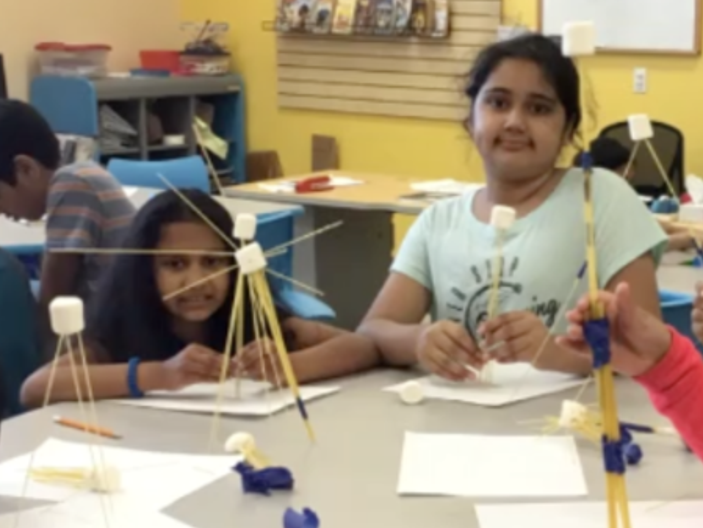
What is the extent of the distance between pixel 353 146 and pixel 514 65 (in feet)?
18.4

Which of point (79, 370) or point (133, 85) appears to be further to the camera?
point (133, 85)

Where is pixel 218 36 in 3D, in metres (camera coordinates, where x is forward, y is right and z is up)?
(8.35, -0.77, 1.32)

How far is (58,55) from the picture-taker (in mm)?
7765

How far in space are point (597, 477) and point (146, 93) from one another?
6.34 meters

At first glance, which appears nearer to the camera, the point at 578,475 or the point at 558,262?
the point at 578,475

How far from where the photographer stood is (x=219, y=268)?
7.47 feet

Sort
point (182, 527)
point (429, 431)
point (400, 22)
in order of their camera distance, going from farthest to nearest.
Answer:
point (400, 22) > point (429, 431) > point (182, 527)

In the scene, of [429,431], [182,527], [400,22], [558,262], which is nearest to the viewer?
[182,527]

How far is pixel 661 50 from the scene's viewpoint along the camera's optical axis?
6541 mm

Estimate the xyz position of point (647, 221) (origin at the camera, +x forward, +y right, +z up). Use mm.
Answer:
(2262, 483, 70)

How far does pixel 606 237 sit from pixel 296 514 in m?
0.98

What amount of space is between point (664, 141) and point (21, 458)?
4.40 meters

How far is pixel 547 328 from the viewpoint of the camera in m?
2.09

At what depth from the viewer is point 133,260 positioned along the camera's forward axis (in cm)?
231

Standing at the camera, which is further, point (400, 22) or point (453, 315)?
point (400, 22)

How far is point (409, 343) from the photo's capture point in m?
2.17

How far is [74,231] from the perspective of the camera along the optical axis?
308 centimetres

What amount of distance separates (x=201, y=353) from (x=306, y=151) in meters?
6.13

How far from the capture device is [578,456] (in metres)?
1.72

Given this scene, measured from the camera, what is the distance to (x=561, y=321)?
223cm

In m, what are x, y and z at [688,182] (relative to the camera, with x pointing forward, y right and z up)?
(5.15, 1.25, 0.31)

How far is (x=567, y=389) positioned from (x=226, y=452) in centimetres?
55
